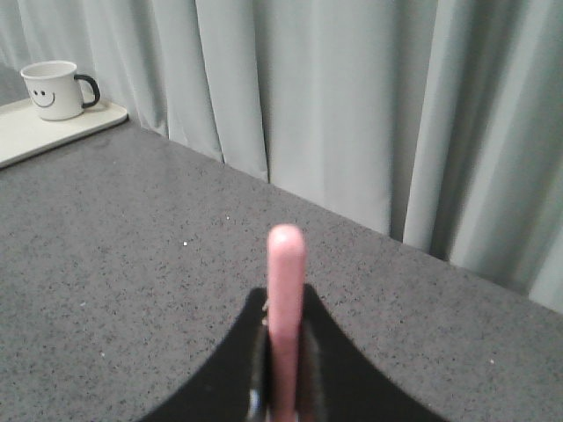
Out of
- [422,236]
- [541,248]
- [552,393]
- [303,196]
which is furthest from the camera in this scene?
[303,196]

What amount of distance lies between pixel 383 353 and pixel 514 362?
0.386ft

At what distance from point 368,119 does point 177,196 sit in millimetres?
291

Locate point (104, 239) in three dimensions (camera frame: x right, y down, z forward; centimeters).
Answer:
(-21.5, 4.8, 53.7)

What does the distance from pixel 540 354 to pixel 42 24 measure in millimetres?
988

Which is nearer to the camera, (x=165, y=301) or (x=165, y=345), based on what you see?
(x=165, y=345)

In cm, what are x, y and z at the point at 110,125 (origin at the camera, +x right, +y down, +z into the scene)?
(-30.7, -13.8, 79.6)

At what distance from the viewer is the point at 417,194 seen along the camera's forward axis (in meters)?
0.50

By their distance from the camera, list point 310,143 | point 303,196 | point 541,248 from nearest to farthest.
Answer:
1. point 541,248
2. point 310,143
3. point 303,196

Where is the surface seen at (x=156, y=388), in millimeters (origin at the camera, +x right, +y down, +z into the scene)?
(-106, 162, 377)

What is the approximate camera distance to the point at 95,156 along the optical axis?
0.71m

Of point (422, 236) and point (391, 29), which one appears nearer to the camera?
point (391, 29)

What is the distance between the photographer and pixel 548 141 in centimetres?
40.9

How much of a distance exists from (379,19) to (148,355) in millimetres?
390

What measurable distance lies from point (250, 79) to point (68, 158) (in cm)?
34.5

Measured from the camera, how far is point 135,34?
683 millimetres

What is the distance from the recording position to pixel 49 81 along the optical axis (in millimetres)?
773

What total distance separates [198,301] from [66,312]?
132mm

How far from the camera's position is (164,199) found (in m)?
0.61

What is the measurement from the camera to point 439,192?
0.50 meters

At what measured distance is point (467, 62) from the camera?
42.1cm

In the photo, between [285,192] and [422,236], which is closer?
[422,236]

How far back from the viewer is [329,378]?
71 mm
